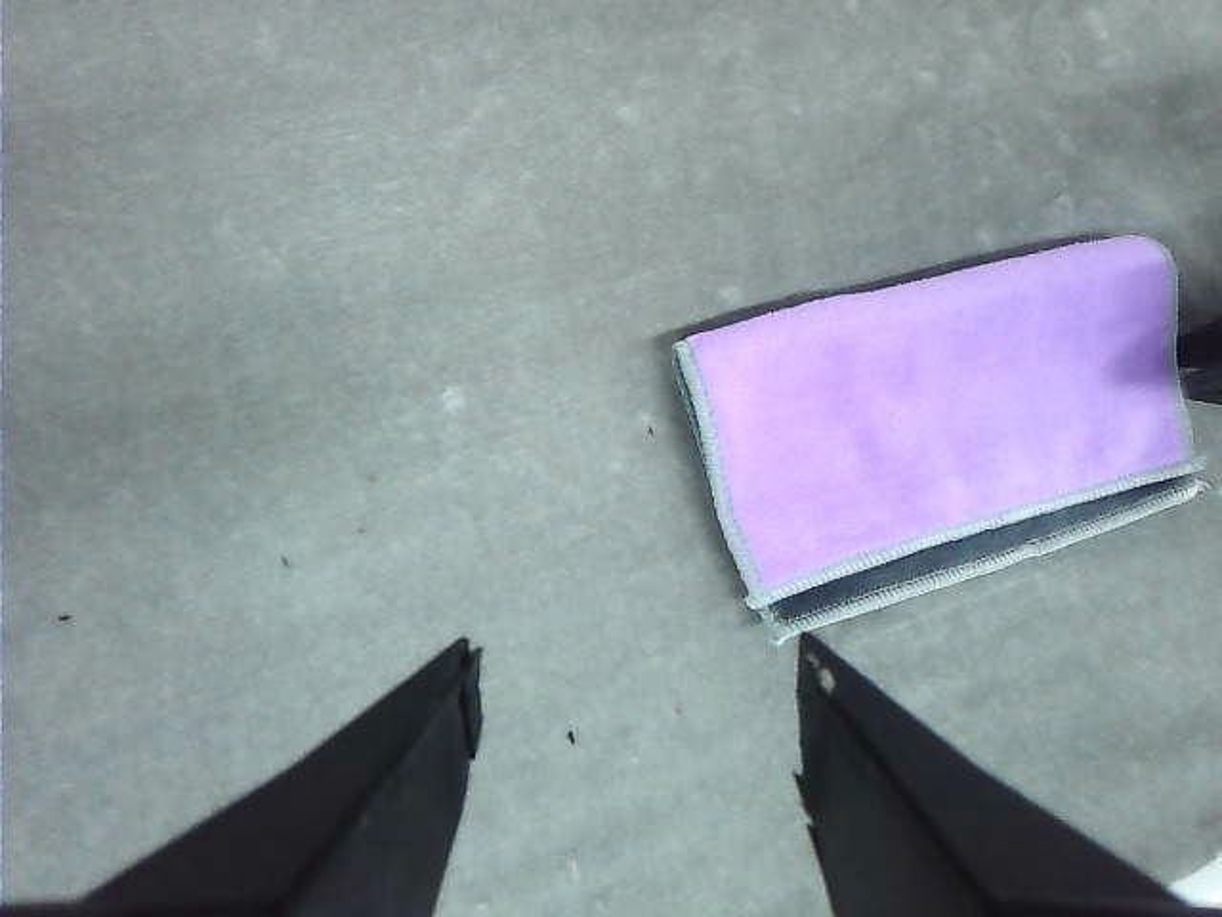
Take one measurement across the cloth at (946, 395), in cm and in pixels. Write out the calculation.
Real size ≈ 13.0 cm
Edges: (914, 281), (996, 567)
Size in the image = sqrt((996 - 914)^2 + (567 - 281)^2) = 298 px
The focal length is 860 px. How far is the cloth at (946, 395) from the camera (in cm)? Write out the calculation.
Distance from the camera = focal length * real size / size in the image = 860 * 13.0 / 298 = 37.5 cm
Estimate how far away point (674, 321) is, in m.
0.368
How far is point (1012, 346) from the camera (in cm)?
38.5
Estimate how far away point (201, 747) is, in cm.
30.8
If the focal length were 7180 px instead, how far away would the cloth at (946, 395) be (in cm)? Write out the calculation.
Distance from the camera = focal length * real size / size in the image = 7180 * 13.0 / 298 = 313.2 cm
